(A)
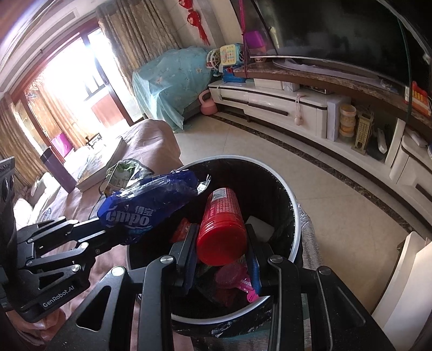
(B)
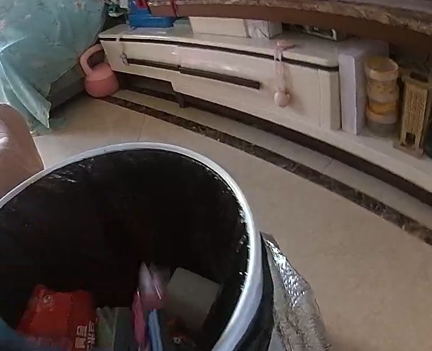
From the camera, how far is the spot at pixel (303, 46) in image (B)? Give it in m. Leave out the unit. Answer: 0.894
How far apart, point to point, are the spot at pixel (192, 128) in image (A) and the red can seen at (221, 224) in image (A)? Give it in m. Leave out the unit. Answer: 1.533
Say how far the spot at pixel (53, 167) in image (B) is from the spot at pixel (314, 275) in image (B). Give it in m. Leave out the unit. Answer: 0.617
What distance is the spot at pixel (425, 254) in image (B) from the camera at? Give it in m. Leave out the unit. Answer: 0.695
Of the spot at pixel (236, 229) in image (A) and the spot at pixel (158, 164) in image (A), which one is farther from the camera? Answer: spot at pixel (158, 164) in image (A)
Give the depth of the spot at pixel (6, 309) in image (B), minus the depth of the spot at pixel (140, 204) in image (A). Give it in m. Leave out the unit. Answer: 0.063
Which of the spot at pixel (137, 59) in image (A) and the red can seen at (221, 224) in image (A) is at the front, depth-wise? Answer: red can seen at (221, 224) in image (A)
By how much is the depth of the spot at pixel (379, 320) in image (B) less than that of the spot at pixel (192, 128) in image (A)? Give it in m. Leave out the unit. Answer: 0.900
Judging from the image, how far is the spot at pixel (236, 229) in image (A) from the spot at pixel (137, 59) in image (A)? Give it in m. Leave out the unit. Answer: 2.578
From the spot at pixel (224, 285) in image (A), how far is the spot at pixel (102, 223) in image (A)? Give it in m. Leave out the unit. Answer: 0.154
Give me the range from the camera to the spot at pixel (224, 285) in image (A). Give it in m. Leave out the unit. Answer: 0.179
